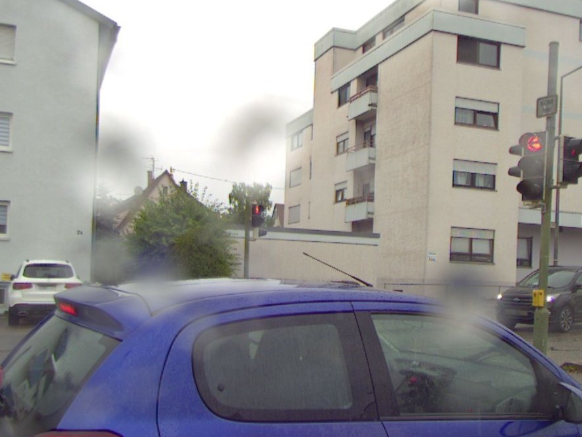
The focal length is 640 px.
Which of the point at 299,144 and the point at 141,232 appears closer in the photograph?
the point at 141,232

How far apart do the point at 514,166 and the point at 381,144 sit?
25868mm

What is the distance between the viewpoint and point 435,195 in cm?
2991

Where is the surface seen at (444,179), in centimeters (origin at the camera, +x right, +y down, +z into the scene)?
(701, -169, 3011)

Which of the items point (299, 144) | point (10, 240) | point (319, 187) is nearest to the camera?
point (10, 240)

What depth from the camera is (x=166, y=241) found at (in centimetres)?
1758

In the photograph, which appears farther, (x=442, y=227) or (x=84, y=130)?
(x=442, y=227)

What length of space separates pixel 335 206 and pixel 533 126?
30.2m

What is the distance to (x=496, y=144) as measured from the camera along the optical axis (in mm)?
31416

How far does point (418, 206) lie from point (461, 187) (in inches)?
87.8

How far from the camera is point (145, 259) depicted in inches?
691

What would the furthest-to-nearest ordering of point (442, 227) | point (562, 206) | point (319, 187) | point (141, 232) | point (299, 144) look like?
point (299, 144), point (319, 187), point (562, 206), point (442, 227), point (141, 232)

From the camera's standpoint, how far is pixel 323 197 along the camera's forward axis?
40042 millimetres

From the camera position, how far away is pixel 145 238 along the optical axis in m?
17.8

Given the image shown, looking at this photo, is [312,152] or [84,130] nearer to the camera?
[84,130]

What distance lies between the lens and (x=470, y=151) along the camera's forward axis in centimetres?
3070

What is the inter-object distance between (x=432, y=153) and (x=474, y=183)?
8.43 ft

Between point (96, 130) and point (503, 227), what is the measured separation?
19.5m

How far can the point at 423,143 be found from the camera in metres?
29.9

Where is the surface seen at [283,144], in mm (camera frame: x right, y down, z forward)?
(-635, -5700, 52899)

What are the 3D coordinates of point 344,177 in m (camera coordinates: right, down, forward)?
(3.03, -2.23, 37.48)

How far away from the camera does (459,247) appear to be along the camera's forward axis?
30.4 metres

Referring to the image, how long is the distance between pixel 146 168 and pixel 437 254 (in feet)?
148
